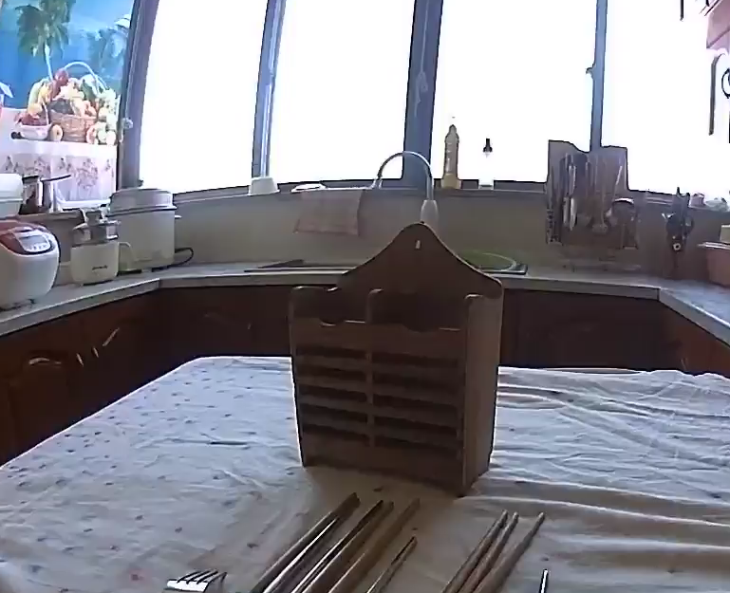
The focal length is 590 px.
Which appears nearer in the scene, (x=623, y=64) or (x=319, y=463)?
(x=319, y=463)

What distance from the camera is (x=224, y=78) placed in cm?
239.8

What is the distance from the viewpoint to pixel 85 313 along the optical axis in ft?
4.604

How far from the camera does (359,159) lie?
2.283m

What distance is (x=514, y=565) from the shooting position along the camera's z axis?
0.954 ft

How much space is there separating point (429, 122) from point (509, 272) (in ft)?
2.977

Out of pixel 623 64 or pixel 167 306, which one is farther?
pixel 623 64

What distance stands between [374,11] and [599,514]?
230.1 centimetres

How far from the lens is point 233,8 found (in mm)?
2361

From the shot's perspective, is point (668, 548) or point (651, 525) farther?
point (651, 525)

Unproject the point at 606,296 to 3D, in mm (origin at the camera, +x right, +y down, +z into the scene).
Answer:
(594, -13, 1375)

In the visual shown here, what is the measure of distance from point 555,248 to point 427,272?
60.08 inches

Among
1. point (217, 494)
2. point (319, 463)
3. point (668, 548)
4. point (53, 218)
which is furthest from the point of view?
point (53, 218)

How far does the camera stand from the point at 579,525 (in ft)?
1.069

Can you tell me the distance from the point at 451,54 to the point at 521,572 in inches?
85.50

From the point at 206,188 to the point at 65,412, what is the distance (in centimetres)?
134.7

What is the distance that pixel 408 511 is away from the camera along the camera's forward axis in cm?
35.7

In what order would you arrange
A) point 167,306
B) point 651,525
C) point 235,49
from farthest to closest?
1. point 235,49
2. point 167,306
3. point 651,525

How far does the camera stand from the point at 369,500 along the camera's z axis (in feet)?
1.253

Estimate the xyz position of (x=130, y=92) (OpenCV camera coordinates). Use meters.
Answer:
(-1.121, -0.975, 2.457)

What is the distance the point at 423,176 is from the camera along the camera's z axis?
2.093m

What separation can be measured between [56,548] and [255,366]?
17.87 inches

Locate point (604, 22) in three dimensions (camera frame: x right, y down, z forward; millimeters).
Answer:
(819, -1105, 1955)
